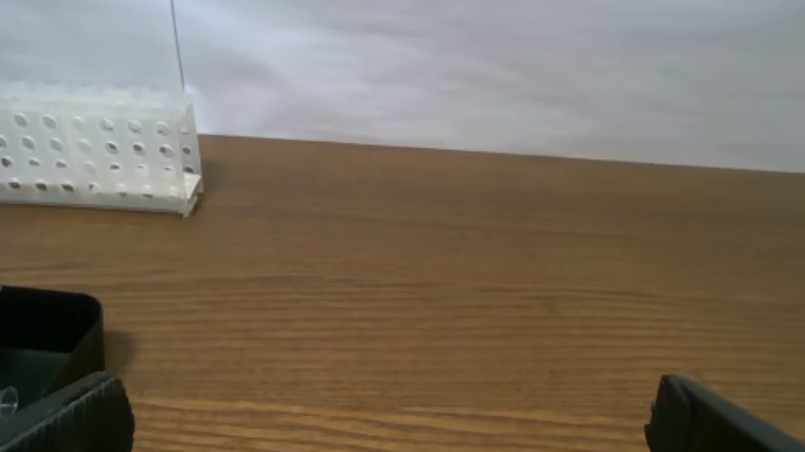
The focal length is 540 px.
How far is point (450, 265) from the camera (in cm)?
43.5
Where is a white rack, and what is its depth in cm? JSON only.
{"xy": [86, 145], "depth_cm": 43.0}
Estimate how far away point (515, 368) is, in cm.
34.2
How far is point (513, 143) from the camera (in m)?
0.64
